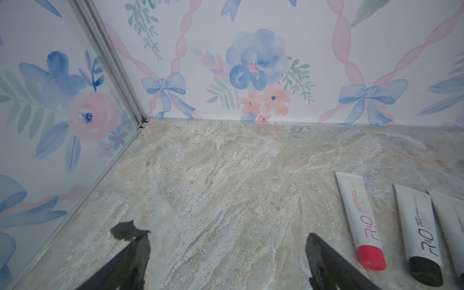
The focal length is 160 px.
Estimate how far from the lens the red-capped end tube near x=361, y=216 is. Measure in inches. 10.1
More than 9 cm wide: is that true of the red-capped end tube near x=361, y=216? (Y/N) N
